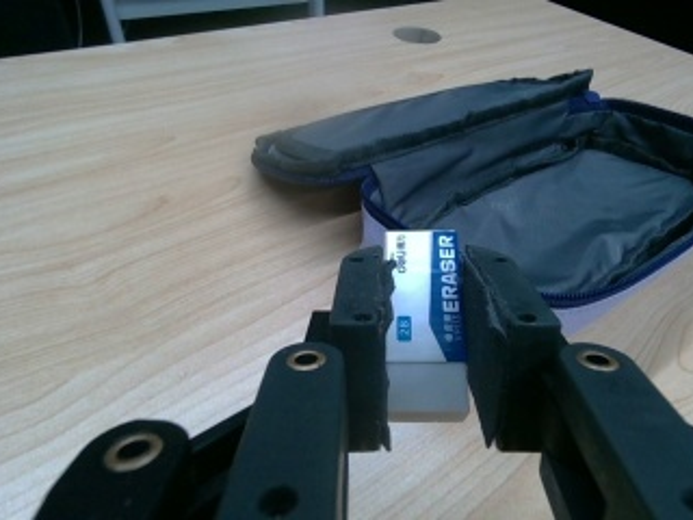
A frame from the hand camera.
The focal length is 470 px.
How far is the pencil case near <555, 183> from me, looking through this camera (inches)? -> Roughly 10.9 in.
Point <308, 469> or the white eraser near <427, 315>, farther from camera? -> The white eraser near <427, 315>.
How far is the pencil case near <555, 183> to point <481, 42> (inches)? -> Roughly 10.2 in.
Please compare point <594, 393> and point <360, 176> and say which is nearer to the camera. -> Point <594, 393>.
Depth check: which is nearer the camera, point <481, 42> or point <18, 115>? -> Point <18, 115>.
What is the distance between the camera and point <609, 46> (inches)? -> Roughly 19.0 in.
